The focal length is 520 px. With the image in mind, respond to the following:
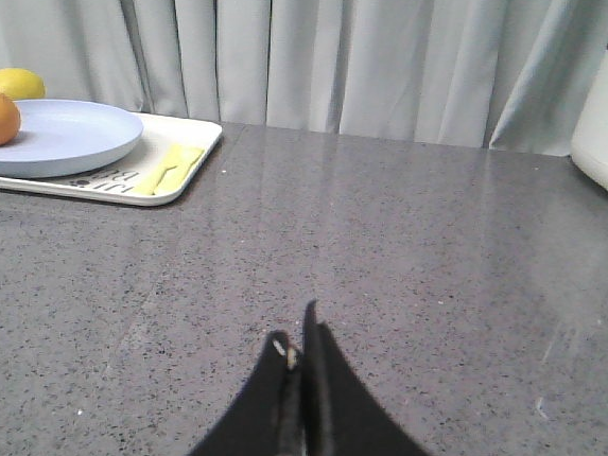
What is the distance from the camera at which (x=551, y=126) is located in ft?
2.616

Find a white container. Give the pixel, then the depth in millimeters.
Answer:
[607,117], 618 millimeters

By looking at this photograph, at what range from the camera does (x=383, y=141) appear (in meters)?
0.780

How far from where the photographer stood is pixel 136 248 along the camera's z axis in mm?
443

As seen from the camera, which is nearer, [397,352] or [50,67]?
[397,352]

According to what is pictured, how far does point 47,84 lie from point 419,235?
0.622 m

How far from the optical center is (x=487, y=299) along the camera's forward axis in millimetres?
431

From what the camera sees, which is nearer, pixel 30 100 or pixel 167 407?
pixel 167 407

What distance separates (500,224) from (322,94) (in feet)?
1.113

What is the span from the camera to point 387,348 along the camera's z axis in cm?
36.4

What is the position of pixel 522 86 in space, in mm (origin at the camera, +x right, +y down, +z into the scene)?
(308, -200, 750)

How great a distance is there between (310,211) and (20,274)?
27.3 cm

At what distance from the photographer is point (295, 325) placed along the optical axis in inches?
14.80

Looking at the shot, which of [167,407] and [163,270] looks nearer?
[167,407]

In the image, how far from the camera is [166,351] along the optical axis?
0.339m

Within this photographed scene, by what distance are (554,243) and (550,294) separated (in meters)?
0.106

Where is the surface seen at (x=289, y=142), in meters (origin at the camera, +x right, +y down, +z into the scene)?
(-0.021, -0.121, 0.738)

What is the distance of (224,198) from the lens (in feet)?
1.807
